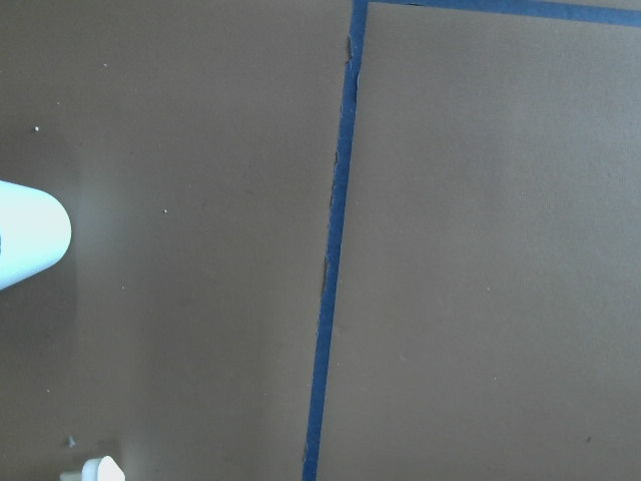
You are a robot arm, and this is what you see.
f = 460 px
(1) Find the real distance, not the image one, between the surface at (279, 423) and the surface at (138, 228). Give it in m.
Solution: 0.171 meters.
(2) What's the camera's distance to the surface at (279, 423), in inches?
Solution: 13.1 inches.
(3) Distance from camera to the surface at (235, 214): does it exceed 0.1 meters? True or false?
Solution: True.
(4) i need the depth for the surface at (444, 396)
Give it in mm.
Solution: 328 millimeters.
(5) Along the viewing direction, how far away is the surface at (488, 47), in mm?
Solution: 306 millimeters.
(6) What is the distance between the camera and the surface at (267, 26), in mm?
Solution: 310 millimeters.
